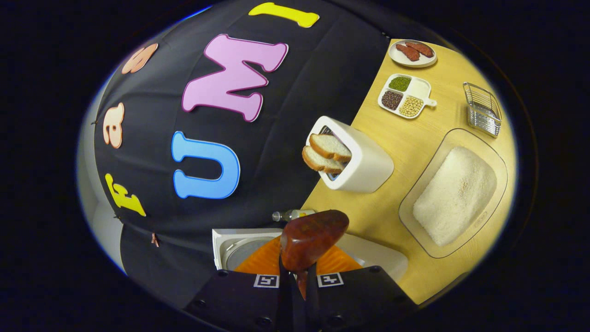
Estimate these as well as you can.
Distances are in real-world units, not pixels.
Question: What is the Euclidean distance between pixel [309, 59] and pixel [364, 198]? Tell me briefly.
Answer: 0.585 m or so.

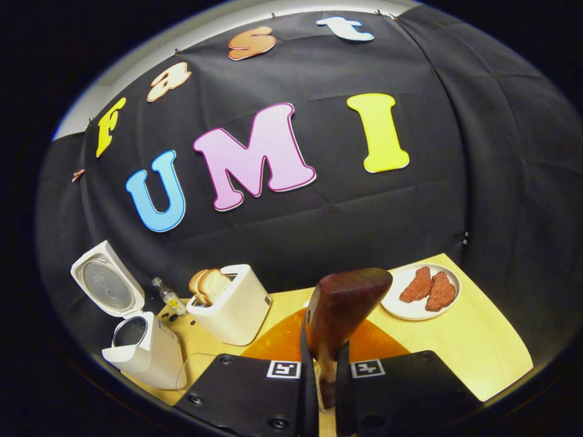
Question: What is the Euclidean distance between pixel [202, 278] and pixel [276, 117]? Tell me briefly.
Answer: 0.559 m or so.

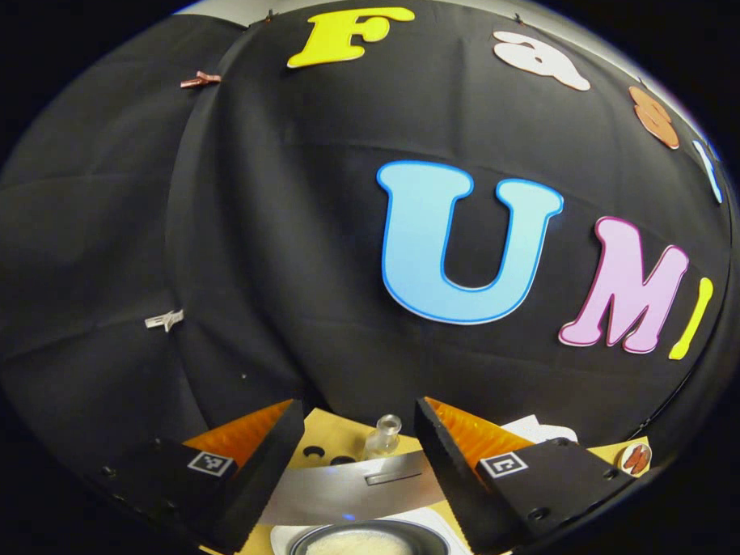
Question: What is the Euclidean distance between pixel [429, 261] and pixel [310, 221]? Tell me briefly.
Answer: 0.239 m or so.

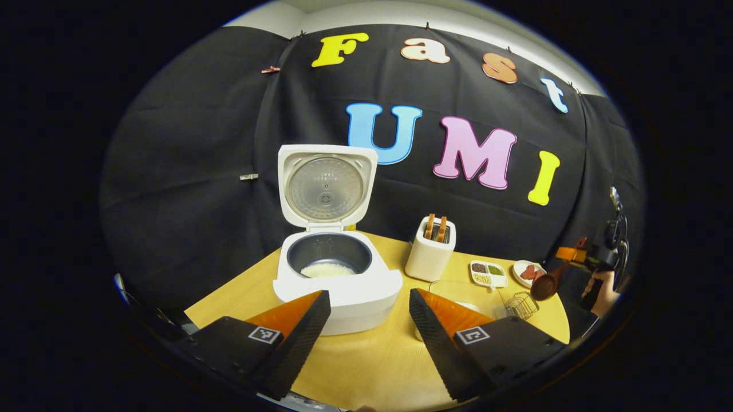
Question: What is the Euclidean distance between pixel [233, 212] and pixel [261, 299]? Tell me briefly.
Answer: 0.622 m or so.

